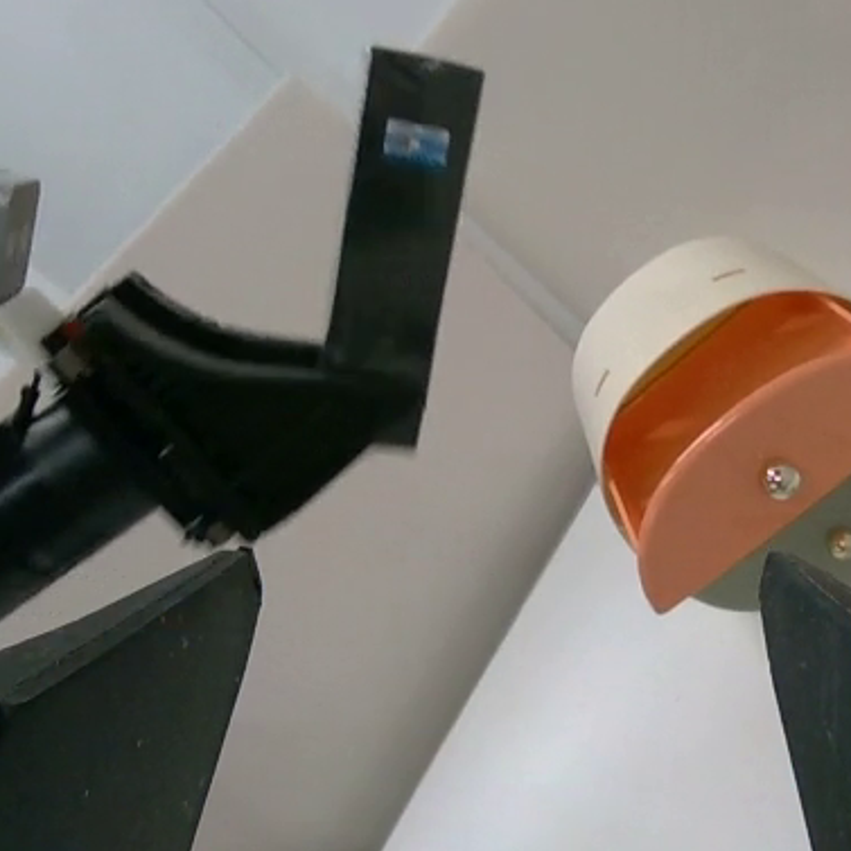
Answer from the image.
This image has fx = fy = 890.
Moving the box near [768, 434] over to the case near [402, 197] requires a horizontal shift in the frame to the left.
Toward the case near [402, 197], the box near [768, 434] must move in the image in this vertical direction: up.
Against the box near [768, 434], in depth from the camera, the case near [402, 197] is closer.
